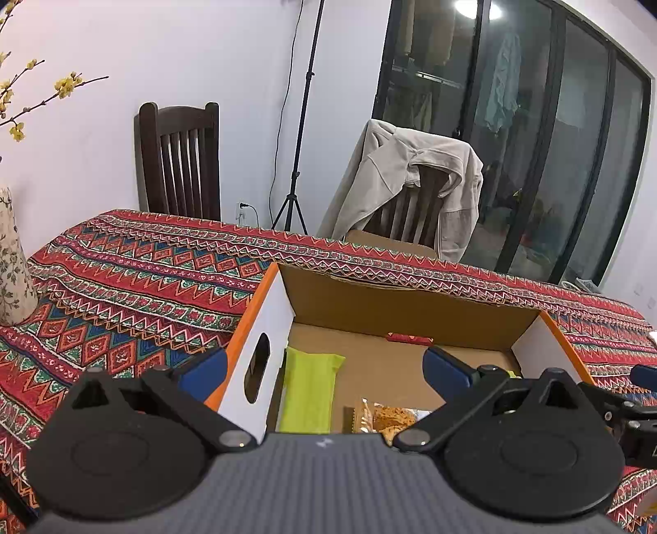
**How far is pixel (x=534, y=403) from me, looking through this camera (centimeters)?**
6.4cm

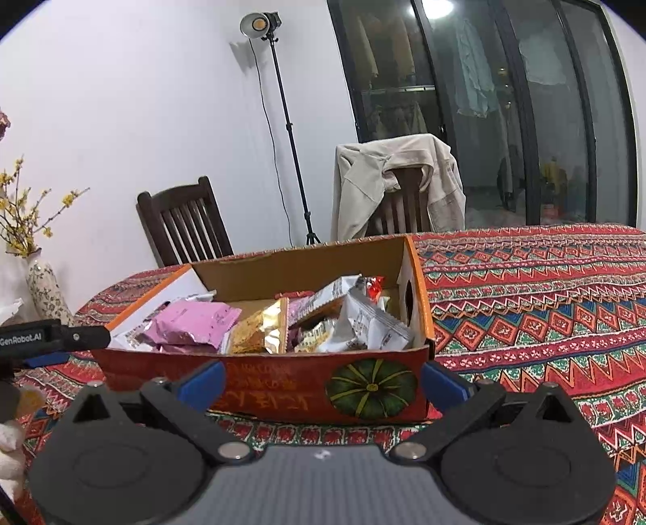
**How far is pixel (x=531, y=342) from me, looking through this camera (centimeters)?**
23.0cm

